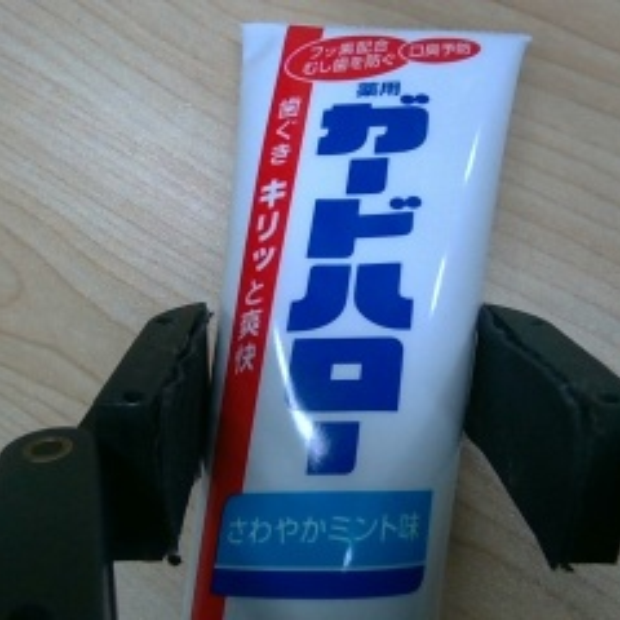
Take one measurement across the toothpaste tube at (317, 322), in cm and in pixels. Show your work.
Actual size ≈ 3.9 cm
Endpoints: (223, 313), (470, 337)
Size in pixels = √((470 - 223)² + (337 - 313)²) = 248 px
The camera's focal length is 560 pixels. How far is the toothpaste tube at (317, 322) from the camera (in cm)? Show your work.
Depth = focal length · actual size / size in pixels = 560 · 3.9 / 248 = 8.8 cm
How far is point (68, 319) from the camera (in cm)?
12.4
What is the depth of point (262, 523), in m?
0.079
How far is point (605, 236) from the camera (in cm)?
11.8
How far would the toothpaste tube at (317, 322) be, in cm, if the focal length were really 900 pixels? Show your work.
Depth = focal length · actual size / size in pixels = 900 · 3.9 / 248 = 14.2 cm
